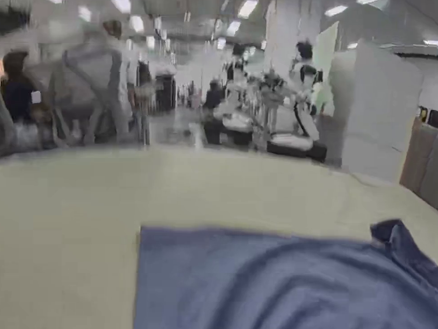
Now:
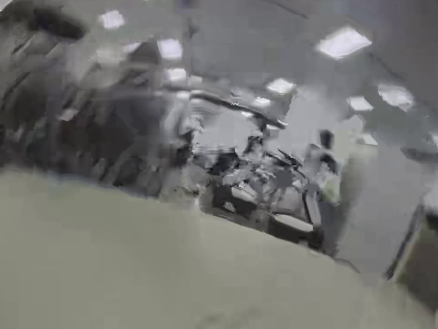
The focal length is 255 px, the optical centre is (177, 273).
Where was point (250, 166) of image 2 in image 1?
[236, 93]
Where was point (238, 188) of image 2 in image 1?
[230, 119]
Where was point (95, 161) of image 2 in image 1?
[70, 129]
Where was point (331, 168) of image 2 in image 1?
[319, 79]
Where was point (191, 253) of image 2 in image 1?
[163, 184]
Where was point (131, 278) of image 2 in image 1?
[103, 218]
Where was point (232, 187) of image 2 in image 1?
[223, 118]
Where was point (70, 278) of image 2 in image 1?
[50, 232]
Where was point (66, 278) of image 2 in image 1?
[47, 233]
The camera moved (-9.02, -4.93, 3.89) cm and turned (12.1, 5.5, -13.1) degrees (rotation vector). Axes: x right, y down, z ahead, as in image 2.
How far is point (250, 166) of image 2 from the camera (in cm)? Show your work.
In image 1: (236, 93)
Lens distortion: too large to triangulate
Depth by eye ≈ 345.7 cm
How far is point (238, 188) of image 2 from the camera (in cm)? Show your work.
In image 1: (230, 119)
Lens distortion: too large to triangulate
Depth by eye ≈ 368.1 cm
